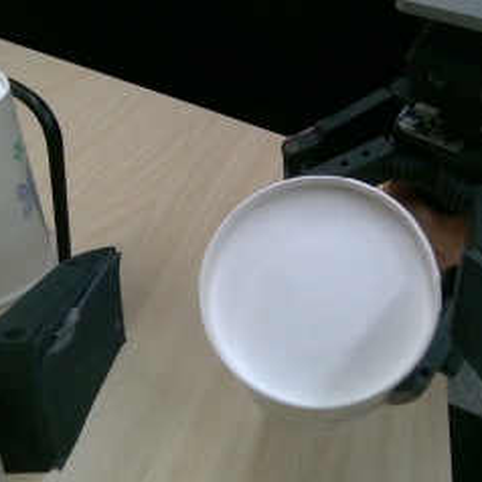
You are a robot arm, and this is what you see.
(1) How wide is the paper cup near 320,292, for grasping purposes (cm)? Number only.
Solution: 5.2
